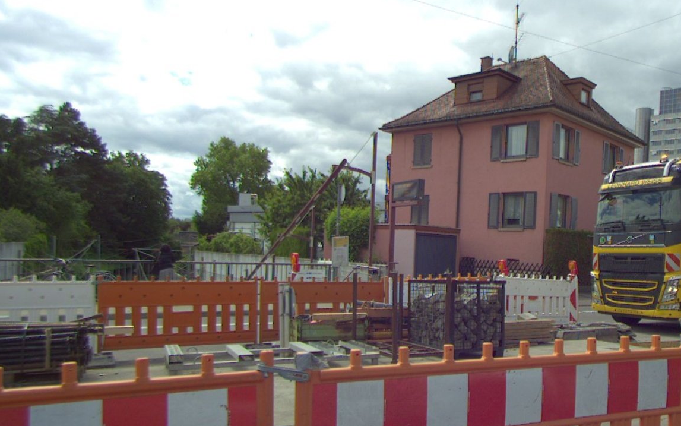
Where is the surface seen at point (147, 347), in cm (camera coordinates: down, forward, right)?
(192, 906, -281)

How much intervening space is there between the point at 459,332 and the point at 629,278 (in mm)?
6446

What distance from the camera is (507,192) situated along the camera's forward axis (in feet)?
82.0

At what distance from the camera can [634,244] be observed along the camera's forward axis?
11.7 metres

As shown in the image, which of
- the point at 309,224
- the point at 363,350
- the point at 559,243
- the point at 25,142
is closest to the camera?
the point at 363,350

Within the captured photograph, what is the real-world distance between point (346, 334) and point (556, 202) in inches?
765

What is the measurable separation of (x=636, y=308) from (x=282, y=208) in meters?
24.4

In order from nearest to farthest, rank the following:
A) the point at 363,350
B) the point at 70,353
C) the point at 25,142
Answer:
the point at 70,353 < the point at 363,350 < the point at 25,142

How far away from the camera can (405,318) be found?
8.23 m

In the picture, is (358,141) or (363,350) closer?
(363,350)

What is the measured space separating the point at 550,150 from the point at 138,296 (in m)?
19.4

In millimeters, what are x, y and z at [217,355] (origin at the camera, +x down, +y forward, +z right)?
(1668, 7285, -1469)

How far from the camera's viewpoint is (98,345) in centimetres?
836

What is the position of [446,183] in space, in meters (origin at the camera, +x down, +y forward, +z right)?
(-1.35, 27.15, 4.97)

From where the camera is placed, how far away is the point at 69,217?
67.3 metres

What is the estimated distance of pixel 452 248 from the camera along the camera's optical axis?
24688 mm

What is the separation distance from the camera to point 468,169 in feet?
86.2

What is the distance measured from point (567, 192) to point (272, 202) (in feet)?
54.3

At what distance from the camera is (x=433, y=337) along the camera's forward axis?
740 centimetres

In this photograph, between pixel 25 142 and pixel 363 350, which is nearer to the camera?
pixel 363 350

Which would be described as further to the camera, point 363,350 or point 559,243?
point 559,243

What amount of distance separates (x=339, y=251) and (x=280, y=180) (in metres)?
20.1

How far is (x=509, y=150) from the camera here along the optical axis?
2497 cm
